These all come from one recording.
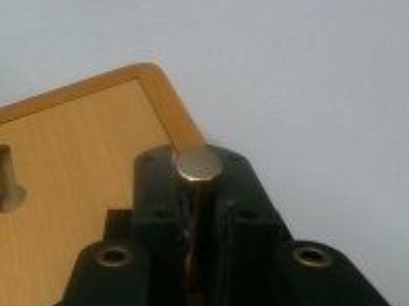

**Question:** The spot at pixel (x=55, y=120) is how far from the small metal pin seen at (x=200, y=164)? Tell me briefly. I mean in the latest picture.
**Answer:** Looks like 7.3 cm.

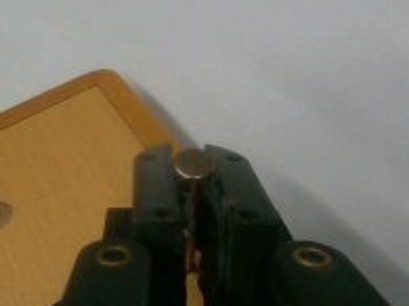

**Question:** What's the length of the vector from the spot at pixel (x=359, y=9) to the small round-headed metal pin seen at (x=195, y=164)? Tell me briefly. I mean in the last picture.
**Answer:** 12.3 cm or so.

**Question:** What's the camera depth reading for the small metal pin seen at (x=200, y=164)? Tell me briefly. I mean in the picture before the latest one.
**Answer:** Around 9.2 cm.

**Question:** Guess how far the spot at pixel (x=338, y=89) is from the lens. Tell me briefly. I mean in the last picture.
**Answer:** 16.6 cm from the camera.

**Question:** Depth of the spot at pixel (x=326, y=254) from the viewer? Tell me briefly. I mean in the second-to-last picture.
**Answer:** Roughly 7.4 cm.

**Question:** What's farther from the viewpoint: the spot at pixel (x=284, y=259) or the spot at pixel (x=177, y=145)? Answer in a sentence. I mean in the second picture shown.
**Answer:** I think the spot at pixel (x=177, y=145).

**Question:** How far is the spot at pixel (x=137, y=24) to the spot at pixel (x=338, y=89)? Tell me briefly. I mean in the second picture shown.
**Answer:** Approximately 9.6 cm.

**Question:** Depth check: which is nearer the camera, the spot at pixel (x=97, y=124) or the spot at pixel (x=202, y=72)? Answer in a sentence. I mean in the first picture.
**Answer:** I'd say the spot at pixel (x=97, y=124).

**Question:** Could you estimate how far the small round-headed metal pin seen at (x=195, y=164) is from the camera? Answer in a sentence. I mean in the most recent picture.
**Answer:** It's roughly 9.2 cm from the lens.

